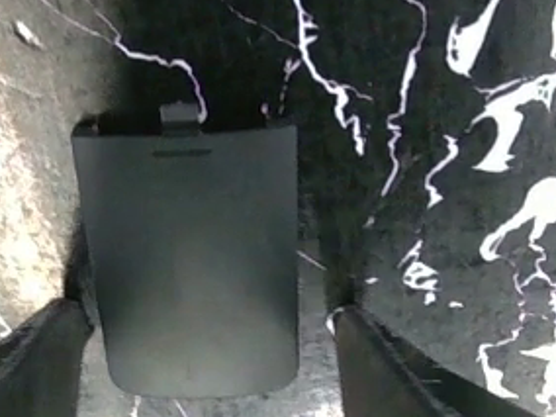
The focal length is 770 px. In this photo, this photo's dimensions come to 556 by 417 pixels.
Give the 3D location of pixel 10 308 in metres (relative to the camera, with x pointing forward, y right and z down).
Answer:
(0.148, -0.053, 0.020)

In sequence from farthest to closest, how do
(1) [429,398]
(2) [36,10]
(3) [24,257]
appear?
(3) [24,257]
(2) [36,10]
(1) [429,398]

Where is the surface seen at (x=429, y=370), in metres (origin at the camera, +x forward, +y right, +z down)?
(0.110, 0.021, 0.023)

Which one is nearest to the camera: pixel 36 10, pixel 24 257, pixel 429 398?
pixel 429 398

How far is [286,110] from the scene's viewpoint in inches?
5.19

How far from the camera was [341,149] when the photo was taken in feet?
0.445

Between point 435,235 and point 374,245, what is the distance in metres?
0.011

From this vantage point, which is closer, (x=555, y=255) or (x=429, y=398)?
(x=429, y=398)

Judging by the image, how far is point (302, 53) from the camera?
5.02 inches

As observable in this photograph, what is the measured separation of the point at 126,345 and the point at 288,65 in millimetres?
61

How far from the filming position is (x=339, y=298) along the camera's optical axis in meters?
0.150

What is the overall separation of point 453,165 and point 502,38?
23 millimetres

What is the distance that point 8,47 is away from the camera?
0.124 metres

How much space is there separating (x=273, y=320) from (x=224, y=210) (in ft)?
0.081

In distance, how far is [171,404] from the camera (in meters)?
0.161

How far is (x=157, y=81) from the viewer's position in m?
0.128

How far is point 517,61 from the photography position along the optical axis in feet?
0.426

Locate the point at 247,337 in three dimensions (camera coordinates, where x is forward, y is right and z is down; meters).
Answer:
(0.145, -0.006, 0.025)

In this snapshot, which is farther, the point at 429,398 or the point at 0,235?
the point at 0,235

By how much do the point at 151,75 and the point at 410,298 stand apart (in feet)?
0.214

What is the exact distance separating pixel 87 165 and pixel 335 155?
4.3 centimetres

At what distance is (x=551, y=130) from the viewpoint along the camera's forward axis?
0.136 m

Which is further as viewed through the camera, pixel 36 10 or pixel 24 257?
pixel 24 257
